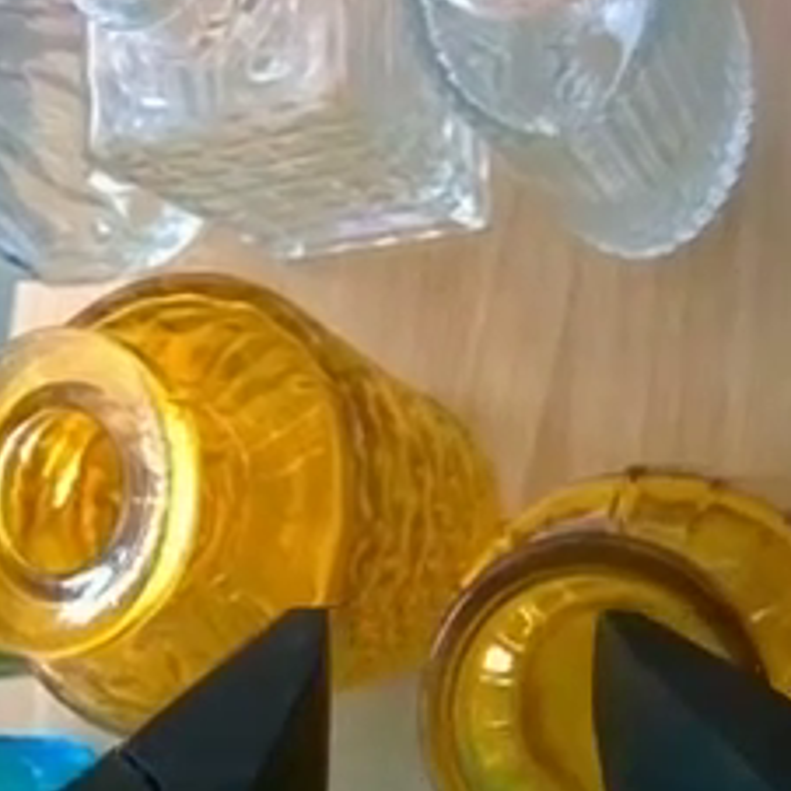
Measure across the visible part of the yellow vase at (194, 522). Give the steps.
True size ≈ 6.8 cm
Endpoints: (69, 706), (326, 330)
Apparent size = √((326 − 69)² + (706 − 330)²) = 455 px
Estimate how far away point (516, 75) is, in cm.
16.5
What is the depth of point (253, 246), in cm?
25.8
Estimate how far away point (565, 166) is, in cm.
17.9
